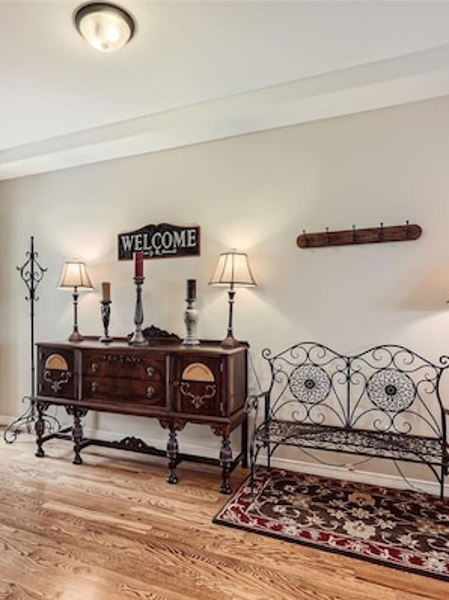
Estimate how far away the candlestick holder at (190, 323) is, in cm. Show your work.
Edge pixels: (191, 300), (191, 345)
Real size ≈ 33.8 cm
Size in pixels = 345 - 300 = 45 px
Focal length ≈ 420 px
Distance = focal length · real size / size in pixels = 420 · 33.8 / 45 = 315.5 cm
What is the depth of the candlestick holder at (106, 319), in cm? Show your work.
Edge pixels: (106, 298), (106, 342)
Real size ≈ 37.9 cm
Size in pixels = 342 - 298 = 44 px
Distance = focal length · real size / size in pixels = 420 · 37.9 / 44 = 361.8 cm
